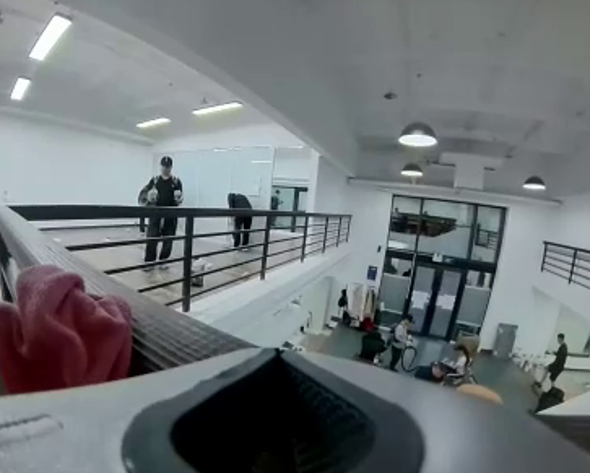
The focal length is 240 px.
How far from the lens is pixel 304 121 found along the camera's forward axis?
3.166 meters

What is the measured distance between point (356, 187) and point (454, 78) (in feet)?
13.995

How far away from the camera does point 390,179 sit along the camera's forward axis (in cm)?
686.9

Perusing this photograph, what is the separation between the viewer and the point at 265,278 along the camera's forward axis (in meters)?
3.080

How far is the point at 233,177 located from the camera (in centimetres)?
547.1

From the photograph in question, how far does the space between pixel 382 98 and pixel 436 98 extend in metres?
1.039

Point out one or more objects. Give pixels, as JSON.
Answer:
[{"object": "cloth", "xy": [60, 329]}, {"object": "handrail", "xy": [158, 325]}]

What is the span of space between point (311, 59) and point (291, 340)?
4.534m

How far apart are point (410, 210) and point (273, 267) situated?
5.349 m

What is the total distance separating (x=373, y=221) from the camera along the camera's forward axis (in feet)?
23.879

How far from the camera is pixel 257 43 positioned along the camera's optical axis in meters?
1.939

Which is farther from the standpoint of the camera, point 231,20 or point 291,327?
point 291,327

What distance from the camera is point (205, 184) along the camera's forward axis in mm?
5774

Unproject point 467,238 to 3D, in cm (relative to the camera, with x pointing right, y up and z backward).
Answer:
(513.9, -6.5, -654.6)

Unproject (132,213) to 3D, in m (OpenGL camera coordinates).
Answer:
(-1.008, 0.140, -1.337)

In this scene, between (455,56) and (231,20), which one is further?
(455,56)

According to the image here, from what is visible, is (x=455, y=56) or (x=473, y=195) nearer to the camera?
(x=455, y=56)

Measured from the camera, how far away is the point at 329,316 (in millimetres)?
7919
